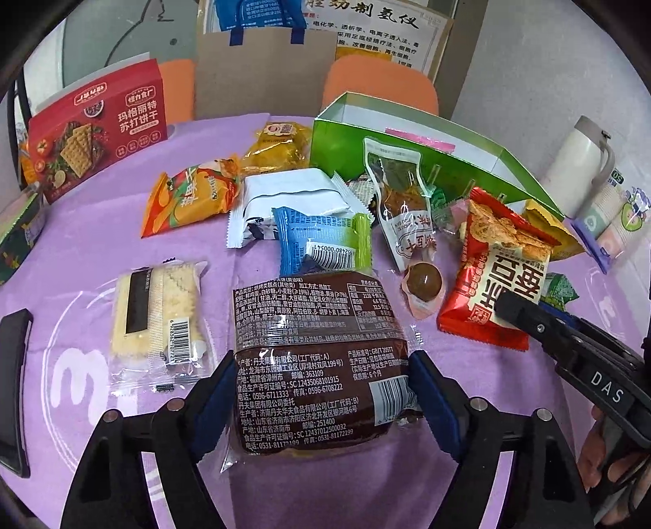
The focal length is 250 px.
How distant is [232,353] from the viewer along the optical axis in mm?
96

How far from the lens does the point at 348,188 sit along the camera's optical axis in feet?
0.62

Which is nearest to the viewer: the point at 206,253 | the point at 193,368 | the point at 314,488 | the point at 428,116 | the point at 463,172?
the point at 314,488

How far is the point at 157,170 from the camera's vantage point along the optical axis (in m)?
0.24

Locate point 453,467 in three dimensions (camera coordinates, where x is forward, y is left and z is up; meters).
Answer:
(0.089, -0.070, -0.107)

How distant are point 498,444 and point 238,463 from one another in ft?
0.35

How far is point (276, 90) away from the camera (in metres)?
0.62

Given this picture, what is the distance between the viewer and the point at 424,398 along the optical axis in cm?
8.4

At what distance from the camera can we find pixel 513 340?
0.14m

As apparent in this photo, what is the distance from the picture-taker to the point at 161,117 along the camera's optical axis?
276mm

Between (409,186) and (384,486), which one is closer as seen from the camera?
(384,486)

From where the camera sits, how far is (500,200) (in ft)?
0.64

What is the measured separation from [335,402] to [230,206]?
153 mm

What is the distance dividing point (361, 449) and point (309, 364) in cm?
5.5

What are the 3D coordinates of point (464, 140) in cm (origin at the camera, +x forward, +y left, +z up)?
(33.2, -22.6, 20.9)

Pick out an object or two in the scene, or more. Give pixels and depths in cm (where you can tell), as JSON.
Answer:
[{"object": "green box", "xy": [339, 143], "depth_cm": 19.8}, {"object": "brown cake pack", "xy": [313, 362], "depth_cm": 9.3}, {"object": "purple tablecloth", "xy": [101, 253]}]

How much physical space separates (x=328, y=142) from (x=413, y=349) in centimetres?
17.4

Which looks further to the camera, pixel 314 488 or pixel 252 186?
pixel 252 186
